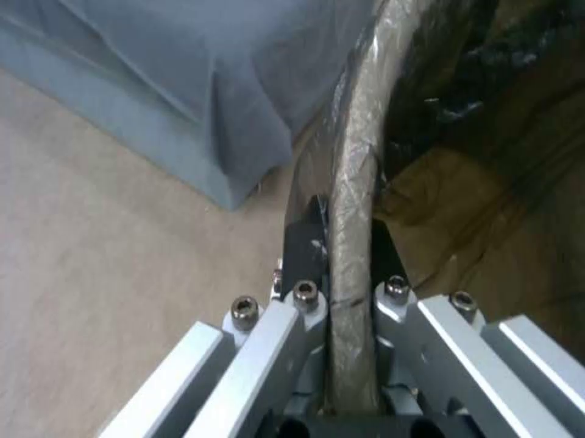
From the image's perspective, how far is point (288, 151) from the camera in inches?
20.15

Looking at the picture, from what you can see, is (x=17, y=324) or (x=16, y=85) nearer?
(x=17, y=324)

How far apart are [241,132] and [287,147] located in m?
0.081

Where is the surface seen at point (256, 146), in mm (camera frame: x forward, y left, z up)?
(493, 58, 96)

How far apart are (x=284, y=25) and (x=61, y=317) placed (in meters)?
0.521

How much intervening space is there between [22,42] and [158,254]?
0.611 m

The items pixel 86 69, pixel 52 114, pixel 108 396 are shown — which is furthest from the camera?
pixel 52 114

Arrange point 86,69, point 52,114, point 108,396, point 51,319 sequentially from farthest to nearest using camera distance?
point 52,114 → point 86,69 → point 51,319 → point 108,396

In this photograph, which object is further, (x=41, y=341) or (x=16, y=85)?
(x=16, y=85)

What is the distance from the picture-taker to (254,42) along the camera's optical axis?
17.42 inches

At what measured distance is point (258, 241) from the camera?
594mm

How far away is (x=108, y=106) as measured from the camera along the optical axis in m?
0.685

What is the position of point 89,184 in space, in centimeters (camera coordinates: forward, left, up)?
(67.2, 45.9, 6.9)

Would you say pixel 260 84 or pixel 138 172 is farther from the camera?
pixel 138 172

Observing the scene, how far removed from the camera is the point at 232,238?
1.964ft

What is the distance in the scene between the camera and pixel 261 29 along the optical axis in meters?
0.456

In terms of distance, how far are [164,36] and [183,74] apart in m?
0.048

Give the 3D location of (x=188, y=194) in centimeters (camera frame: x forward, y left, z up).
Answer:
(66.1, 22.8, 5.0)

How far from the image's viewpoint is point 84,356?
1.521 feet

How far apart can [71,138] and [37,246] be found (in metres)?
0.281

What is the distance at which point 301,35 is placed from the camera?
52.9 cm

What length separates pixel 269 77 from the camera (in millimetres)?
479

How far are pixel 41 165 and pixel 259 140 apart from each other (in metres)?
0.584
